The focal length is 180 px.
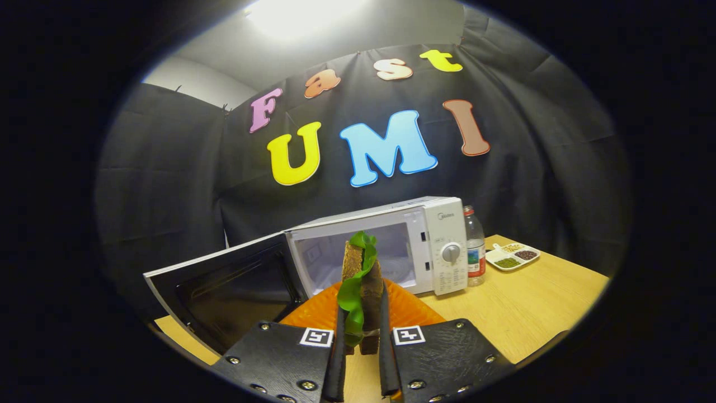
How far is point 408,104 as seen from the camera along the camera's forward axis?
0.638 meters

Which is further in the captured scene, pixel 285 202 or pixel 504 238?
pixel 285 202

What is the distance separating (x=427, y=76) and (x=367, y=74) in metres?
0.305

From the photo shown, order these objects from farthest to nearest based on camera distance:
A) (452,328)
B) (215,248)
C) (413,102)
(215,248), (413,102), (452,328)

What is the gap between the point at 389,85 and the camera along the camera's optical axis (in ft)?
2.184

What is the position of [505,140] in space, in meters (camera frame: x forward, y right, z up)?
(0.545, 0.605, 0.334)

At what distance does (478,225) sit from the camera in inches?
13.23

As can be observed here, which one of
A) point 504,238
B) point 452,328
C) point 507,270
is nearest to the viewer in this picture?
point 452,328

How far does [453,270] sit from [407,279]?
4.63 inches

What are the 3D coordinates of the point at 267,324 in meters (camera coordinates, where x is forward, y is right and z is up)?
(0.063, -0.047, -0.065)

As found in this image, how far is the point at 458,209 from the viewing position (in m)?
0.307

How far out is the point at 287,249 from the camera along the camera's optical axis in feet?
1.236

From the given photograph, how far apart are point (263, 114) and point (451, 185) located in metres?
1.119

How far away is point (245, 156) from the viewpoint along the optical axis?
0.846m

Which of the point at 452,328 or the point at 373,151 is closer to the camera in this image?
the point at 452,328

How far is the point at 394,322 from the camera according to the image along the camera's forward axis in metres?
0.078

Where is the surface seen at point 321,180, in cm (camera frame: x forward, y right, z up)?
(73.8, -16.8, 13.5)

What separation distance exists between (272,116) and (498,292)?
127.7 centimetres

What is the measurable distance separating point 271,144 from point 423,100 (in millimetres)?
765

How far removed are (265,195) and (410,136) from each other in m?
0.721

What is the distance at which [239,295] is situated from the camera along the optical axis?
0.659 feet

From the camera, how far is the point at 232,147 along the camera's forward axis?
877 mm

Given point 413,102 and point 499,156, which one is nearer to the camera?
point 499,156
